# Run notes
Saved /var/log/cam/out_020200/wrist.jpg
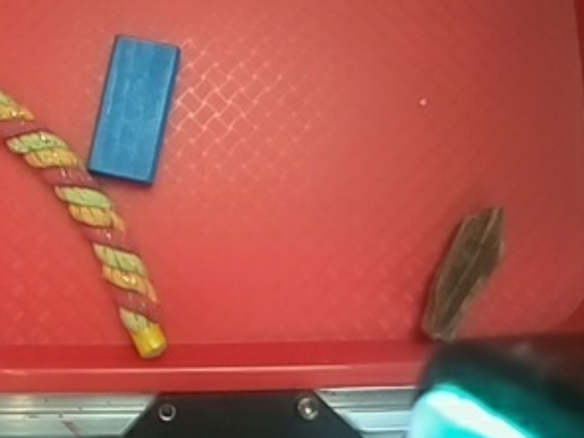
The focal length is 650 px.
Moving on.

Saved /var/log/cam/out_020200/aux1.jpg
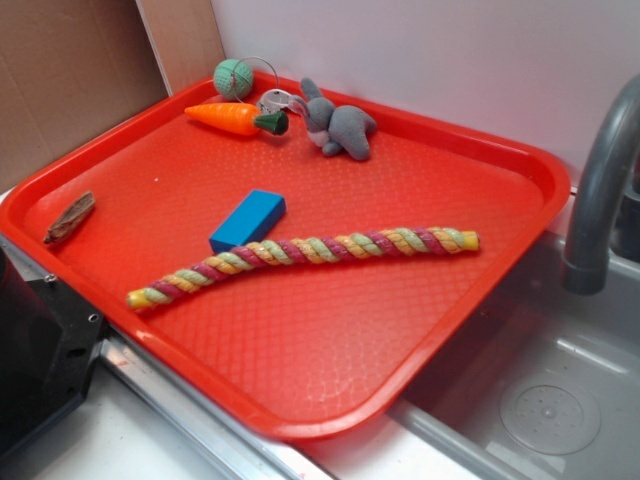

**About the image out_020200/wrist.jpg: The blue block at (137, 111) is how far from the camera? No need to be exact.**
28cm.

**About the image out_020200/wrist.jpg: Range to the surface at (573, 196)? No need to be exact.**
33cm.

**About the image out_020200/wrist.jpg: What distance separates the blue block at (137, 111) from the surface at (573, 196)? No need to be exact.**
21cm.

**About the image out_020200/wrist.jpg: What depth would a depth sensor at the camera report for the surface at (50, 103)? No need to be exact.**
28cm.

